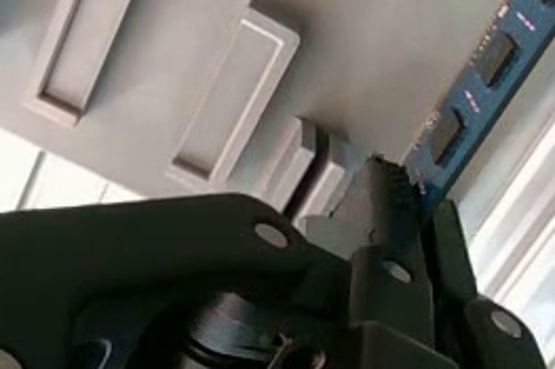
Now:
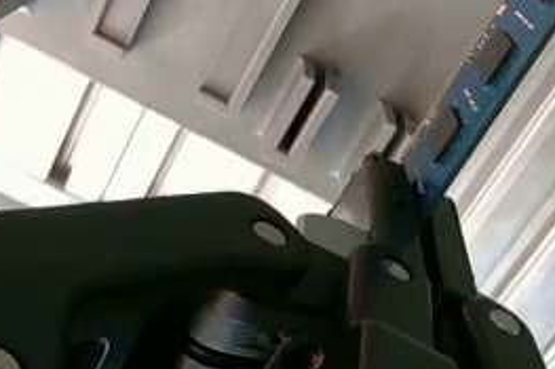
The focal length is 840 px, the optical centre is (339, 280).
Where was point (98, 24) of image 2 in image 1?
[43, 84]
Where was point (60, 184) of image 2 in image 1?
hidden
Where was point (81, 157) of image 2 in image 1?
hidden
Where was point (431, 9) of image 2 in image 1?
[460, 57]
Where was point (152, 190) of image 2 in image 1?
hidden
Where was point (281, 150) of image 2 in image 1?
hidden
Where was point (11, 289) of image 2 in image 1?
on the gripper
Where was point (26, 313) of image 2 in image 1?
on the gripper
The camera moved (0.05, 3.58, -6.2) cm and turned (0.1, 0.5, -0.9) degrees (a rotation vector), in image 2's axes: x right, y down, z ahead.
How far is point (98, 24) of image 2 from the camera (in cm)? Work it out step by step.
Same point in image 1: (43, 84)
Lens distortion: small
Without the rotation = (43, 84) rotated by (-0.1, -0.5, 0.9) degrees = (38, 80)
Shift in x = 38 - 98 = -60 px
Pixels from centre = 38 - 339 = -301 px
Depth = (focal length * move right - pixels from centre * move ahead) / shift = (840 * 0.05 - (-301) * (-6.2)) / (-60) = (42 - 1866.2) / (-60) = -1824.2 / (-60) = 30.4 cm
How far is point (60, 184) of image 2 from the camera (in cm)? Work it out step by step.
Same point in image 1: hidden, so can't triangulate
Depth: about 35.7 cm
